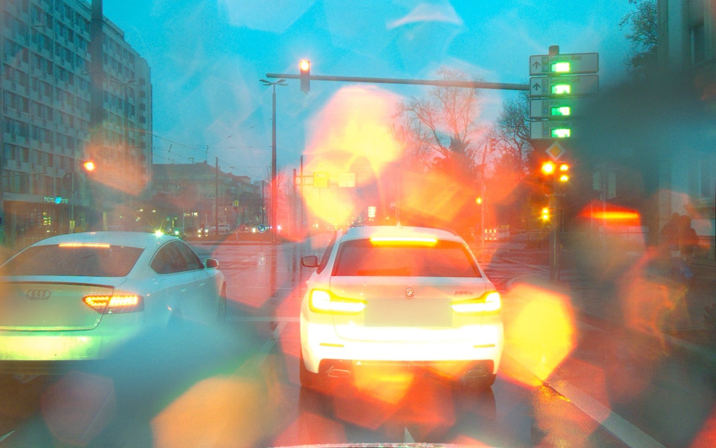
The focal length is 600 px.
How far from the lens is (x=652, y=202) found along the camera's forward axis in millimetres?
15732

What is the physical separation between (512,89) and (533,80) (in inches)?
23.3

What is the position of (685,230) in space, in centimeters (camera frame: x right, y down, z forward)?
(751, 22, 1408)

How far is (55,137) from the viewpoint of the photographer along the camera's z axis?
77.8 metres

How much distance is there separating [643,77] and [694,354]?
10282 millimetres

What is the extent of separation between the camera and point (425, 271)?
192 inches

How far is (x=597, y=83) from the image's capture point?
52.8 feet

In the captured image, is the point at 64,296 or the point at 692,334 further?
the point at 692,334

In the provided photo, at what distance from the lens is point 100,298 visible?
5.04 metres

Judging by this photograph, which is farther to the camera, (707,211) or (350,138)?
(350,138)

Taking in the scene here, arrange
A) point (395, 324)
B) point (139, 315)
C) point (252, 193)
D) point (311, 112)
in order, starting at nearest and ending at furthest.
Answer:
point (395, 324) < point (139, 315) < point (252, 193) < point (311, 112)

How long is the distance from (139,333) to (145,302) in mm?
268

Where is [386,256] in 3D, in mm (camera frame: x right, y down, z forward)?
(182, 280, 4913)

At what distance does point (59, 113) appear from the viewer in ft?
259

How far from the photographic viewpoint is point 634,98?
51.7ft

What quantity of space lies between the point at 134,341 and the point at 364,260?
2.10 meters

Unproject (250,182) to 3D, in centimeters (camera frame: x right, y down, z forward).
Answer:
(-922, -294, 4869)

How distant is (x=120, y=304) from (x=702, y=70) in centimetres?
1670

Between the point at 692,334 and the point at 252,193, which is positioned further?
the point at 252,193

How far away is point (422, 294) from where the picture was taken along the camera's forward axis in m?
4.86

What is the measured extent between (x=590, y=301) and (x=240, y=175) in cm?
3582

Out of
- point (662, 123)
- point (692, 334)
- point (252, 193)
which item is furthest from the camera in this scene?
point (252, 193)

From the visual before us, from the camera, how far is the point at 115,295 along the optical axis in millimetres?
5105
